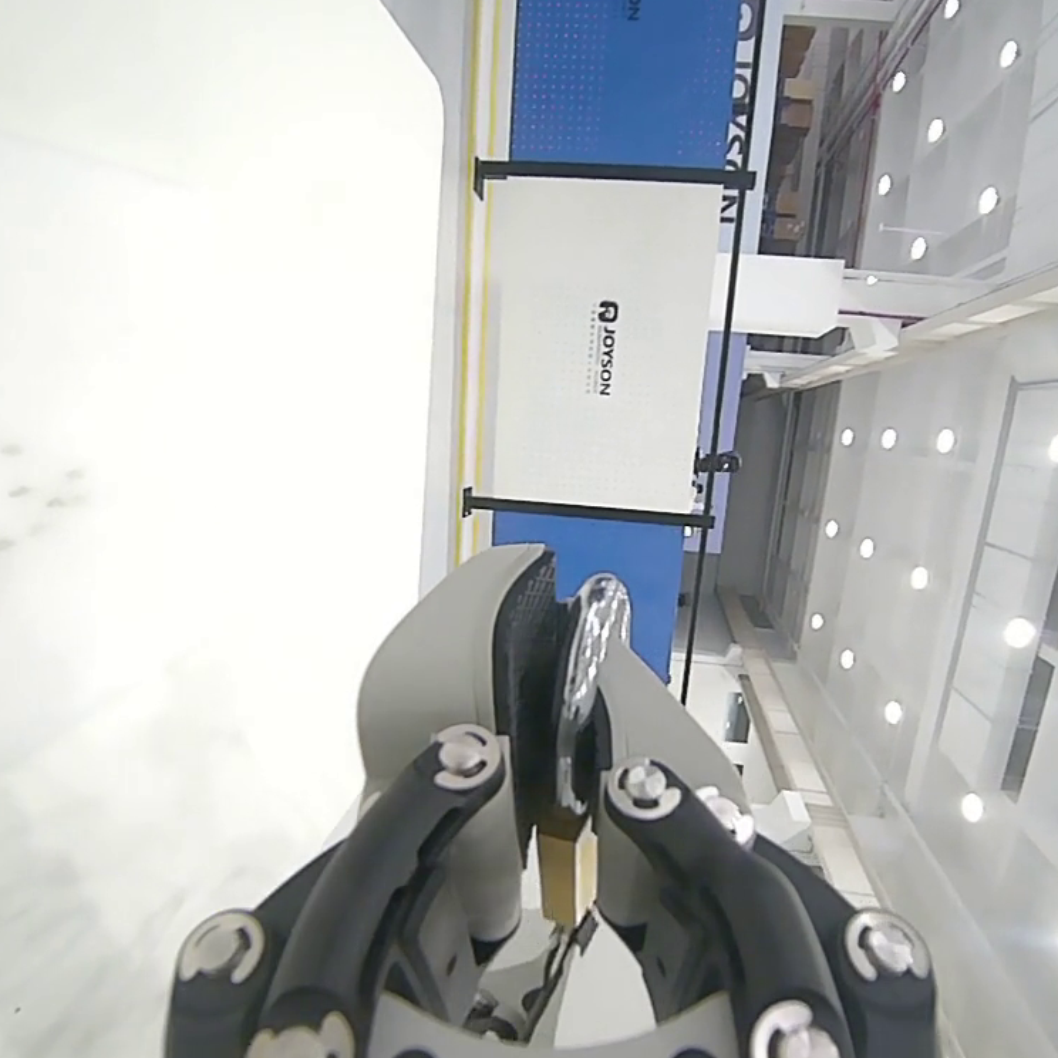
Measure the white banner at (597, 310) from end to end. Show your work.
Actual size: about 147.4 cm
Edge pixels: (590, 503), (603, 181)
Apparent size = sqrt((603 - 590)^2 + (503 - 181)^2) = 322 px
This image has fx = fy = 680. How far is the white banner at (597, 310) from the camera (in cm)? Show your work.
Distance from the camera = focal length * actual size / apparent size = 680 * 147.4 / 322 = 311.3 cm
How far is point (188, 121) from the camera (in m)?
0.267
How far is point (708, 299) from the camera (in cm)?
315.4
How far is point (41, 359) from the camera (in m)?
0.219
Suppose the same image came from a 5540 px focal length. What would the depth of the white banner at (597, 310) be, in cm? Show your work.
Distance from the camera = focal length * actual size / apparent size = 5540 * 147.4 / 322 = 2536.0 cm
